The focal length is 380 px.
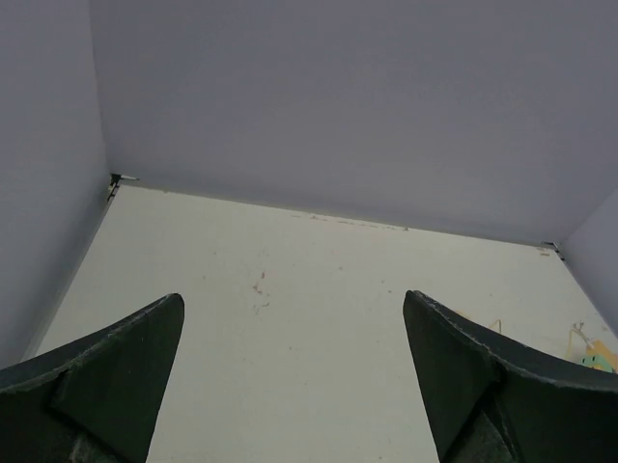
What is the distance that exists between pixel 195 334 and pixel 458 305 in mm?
518

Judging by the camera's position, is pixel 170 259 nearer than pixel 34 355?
No

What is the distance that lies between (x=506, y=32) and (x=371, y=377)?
64.4 cm

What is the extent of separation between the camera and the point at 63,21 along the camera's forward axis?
21.26 inches

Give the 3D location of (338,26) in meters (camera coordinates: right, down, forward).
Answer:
(0.040, -0.357, 0.640)

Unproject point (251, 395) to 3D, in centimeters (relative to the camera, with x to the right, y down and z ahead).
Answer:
(-9.3, 23.5, 54.5)

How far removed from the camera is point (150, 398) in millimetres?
115

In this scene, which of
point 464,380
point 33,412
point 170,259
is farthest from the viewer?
point 170,259

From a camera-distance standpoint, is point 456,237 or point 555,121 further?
point 456,237

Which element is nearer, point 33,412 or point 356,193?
point 33,412

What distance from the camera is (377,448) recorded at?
0.534m

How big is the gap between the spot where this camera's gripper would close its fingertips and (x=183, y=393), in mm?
460

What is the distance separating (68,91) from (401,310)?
683mm

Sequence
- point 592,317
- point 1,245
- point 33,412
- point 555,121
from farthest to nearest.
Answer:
point 592,317
point 555,121
point 1,245
point 33,412

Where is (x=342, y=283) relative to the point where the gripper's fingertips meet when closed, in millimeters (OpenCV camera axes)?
(61, 71, 594)

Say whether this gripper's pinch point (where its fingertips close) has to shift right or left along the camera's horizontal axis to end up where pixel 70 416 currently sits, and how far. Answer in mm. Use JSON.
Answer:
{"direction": "left", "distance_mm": 43}

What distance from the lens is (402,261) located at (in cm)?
83.1

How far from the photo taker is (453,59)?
2.258ft

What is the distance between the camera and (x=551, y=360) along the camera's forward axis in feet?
0.263

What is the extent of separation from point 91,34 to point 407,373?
0.783m

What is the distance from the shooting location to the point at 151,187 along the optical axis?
829 mm

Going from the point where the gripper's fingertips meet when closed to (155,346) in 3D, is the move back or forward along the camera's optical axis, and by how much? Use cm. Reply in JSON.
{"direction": "back", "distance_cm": 2.8}

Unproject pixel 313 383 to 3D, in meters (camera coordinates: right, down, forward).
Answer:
(-0.003, 0.230, 0.581)

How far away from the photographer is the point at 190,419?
0.503 metres

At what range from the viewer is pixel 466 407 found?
0.091m

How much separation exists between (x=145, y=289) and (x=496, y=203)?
0.823 m

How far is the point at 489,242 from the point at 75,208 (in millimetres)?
931
